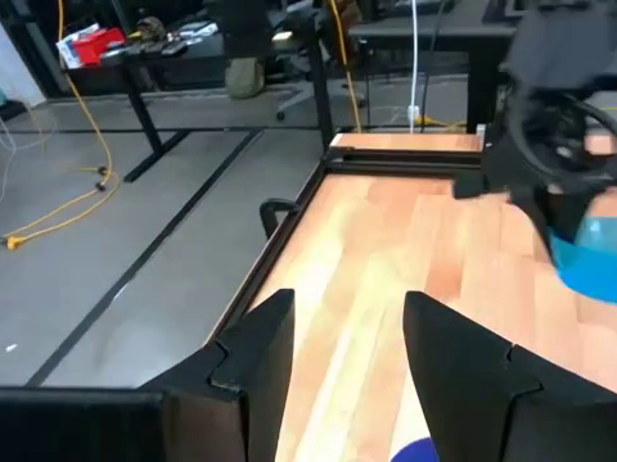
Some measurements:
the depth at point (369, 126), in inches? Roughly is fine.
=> 102 in
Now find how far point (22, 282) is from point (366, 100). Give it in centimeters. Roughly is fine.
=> 231 cm
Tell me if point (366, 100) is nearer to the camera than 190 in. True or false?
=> true
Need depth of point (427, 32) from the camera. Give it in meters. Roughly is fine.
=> 1.03 m
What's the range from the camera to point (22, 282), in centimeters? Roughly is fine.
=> 217 cm
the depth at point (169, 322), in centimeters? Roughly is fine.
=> 177 cm
